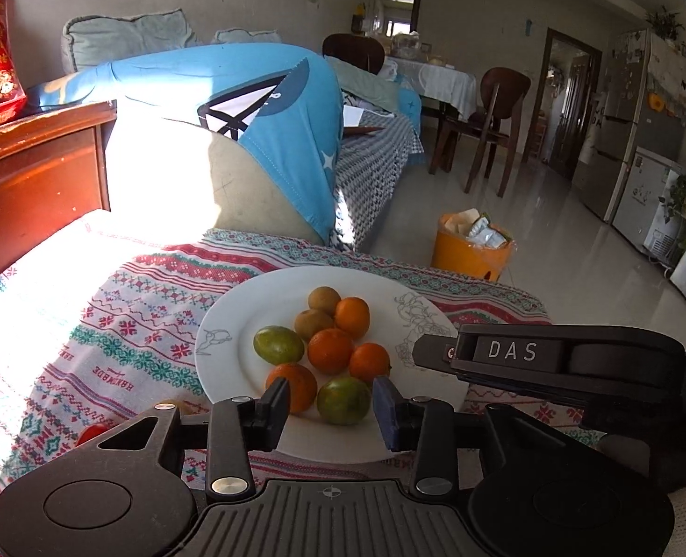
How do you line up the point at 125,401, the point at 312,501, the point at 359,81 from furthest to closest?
the point at 359,81
the point at 125,401
the point at 312,501

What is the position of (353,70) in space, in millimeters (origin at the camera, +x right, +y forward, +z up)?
(63, 1580, 1082)

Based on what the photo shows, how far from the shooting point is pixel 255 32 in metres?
1.116

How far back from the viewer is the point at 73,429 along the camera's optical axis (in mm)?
161

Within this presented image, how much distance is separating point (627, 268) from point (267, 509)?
241.0 cm

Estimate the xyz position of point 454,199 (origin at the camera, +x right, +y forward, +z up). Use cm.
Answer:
(63.5, 188.4, 45.4)

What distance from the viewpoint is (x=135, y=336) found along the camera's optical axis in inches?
9.64

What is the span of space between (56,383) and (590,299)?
163.6 centimetres

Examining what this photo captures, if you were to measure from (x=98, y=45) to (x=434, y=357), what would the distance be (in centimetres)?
77.2

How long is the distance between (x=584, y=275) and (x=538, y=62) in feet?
12.014

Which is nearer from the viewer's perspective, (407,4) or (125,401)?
(125,401)

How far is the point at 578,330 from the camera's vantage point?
0.269ft

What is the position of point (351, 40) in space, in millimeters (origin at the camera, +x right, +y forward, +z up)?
(59, 1674, 1378)

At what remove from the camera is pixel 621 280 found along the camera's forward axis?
58.43 inches

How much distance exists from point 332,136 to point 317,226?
106mm

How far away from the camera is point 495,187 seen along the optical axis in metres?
2.312

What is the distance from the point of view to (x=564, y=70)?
338.1 cm

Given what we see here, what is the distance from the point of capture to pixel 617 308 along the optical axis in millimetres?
1207

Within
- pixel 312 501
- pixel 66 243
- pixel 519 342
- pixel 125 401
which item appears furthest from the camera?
pixel 66 243

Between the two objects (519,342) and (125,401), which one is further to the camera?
(125,401)

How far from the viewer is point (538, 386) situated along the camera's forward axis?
95 millimetres

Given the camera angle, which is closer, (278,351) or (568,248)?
(278,351)

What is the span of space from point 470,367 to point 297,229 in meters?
0.307
